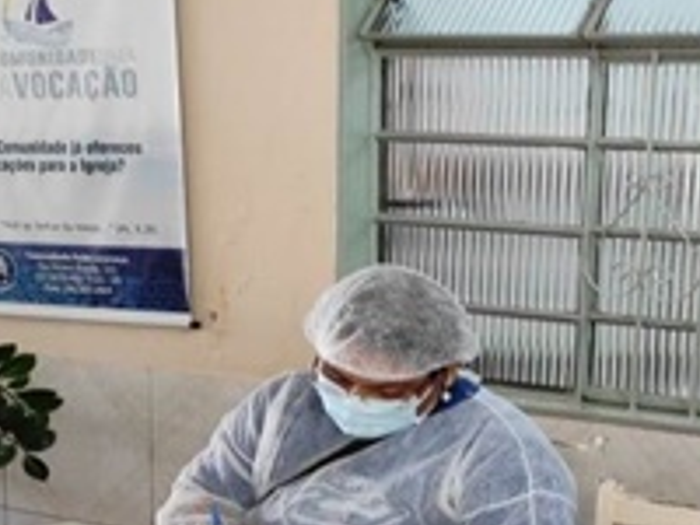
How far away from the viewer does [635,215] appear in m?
2.78

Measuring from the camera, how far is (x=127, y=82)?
3378mm

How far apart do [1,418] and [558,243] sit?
1.58 m

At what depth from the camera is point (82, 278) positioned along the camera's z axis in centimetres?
355

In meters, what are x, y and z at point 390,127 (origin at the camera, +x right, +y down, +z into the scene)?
(0.11, -0.33, 3.12)

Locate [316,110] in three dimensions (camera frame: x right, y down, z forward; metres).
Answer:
(-0.08, -0.37, 3.09)

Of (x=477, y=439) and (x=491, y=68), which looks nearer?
(x=477, y=439)

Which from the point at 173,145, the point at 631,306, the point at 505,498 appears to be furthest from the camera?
the point at 173,145

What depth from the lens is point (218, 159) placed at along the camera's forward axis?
10.8 ft

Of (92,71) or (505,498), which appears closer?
(505,498)

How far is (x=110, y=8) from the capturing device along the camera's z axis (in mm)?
3382

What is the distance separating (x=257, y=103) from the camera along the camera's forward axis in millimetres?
3193

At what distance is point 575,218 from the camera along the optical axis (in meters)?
2.86

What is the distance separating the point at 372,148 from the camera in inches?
123

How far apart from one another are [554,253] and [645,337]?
0.30 metres

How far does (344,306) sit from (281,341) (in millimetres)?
1342

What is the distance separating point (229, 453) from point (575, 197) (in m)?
1.17

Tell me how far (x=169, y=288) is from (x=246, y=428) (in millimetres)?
1358

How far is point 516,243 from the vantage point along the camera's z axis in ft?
9.72

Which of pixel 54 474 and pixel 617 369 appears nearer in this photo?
pixel 617 369

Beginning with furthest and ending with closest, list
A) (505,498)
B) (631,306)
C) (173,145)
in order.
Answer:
(173,145) → (631,306) → (505,498)

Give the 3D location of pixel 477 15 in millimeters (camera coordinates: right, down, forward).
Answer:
(311, -587, 2974)

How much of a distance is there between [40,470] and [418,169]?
1314mm
